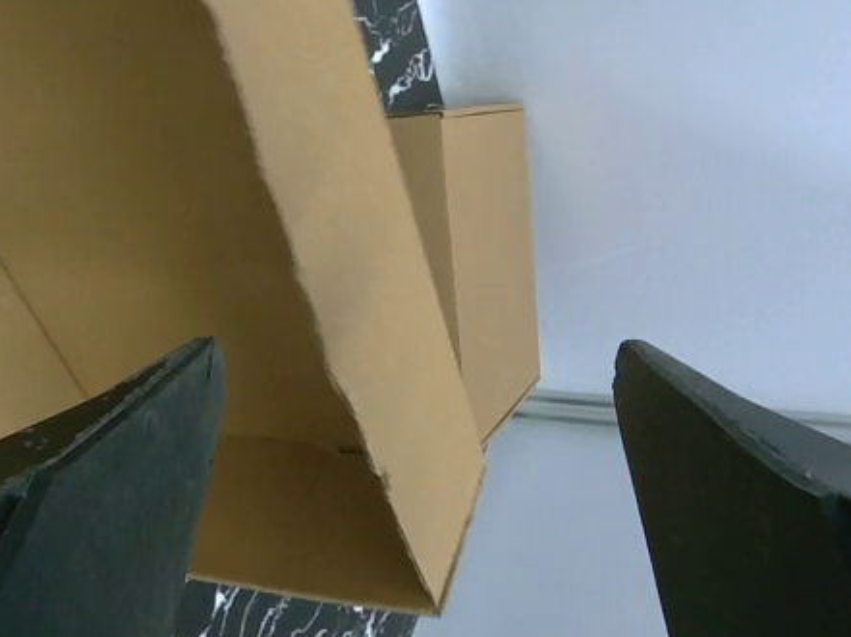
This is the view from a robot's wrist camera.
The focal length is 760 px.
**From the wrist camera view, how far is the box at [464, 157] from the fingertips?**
41.6 cm

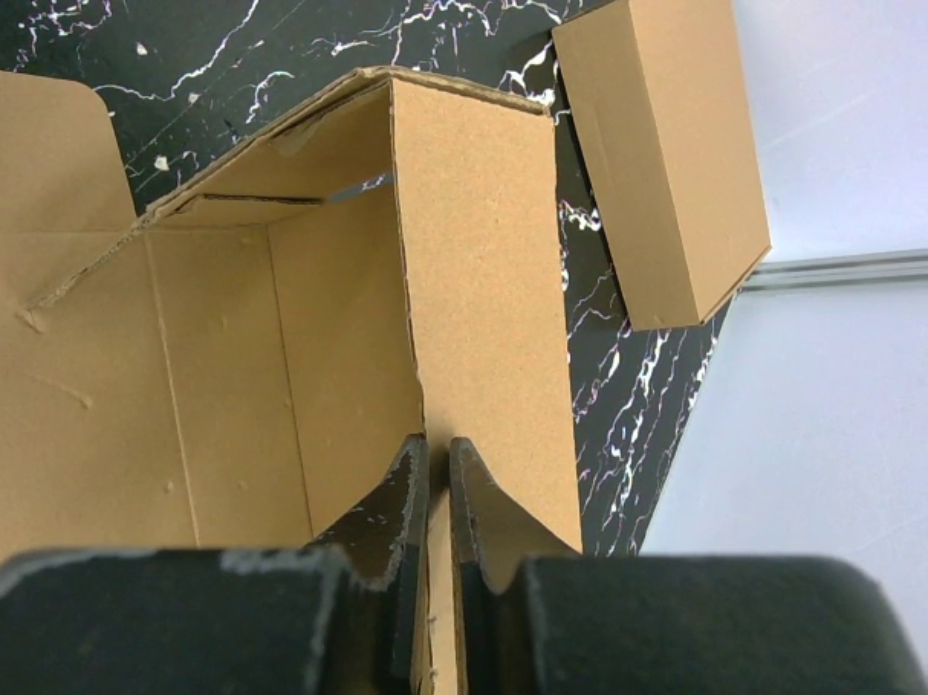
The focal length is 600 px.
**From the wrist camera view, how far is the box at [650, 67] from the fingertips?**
40.4 cm

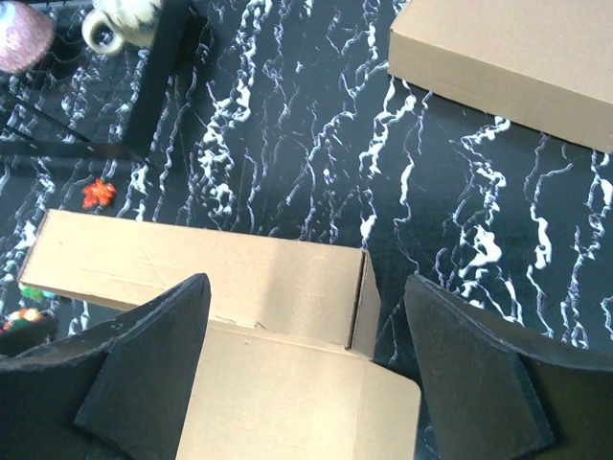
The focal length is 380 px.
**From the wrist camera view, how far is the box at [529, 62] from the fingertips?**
35.6 cm

